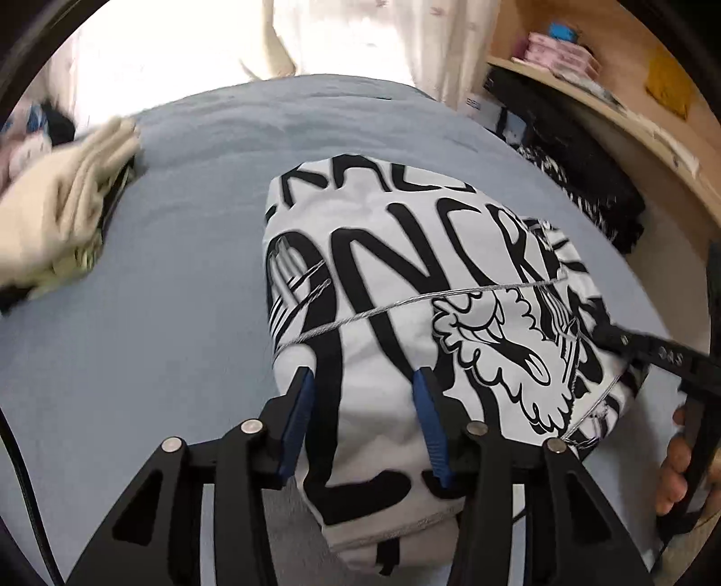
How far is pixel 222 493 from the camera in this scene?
1.87 inches

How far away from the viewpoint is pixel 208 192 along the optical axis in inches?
9.95

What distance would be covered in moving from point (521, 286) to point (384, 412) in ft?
0.425

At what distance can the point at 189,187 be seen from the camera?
25.5 cm

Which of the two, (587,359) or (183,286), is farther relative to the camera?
(183,286)

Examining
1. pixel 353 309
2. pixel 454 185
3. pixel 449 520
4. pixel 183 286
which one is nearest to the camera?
pixel 449 520

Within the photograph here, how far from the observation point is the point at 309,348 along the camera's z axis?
0.123 meters

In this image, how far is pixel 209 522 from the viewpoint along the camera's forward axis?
9.3cm

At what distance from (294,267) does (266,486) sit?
4.53 inches

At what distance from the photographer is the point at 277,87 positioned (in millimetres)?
623

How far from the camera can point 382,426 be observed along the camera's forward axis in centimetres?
10.3

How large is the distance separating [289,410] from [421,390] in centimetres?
4.9

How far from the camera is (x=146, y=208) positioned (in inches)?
9.32

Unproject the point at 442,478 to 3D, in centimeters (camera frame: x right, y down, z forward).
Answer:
(2.3, 4.7, 6.3)

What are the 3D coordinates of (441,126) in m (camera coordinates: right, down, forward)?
(0.177, -0.384, 0.483)

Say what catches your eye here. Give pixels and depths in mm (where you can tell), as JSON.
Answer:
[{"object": "blue-grey bed cover", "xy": [180, 315], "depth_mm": 166}, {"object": "wooden shelf", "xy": [642, 134]}]

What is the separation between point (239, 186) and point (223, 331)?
7.31 inches

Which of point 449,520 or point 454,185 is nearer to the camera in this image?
point 449,520
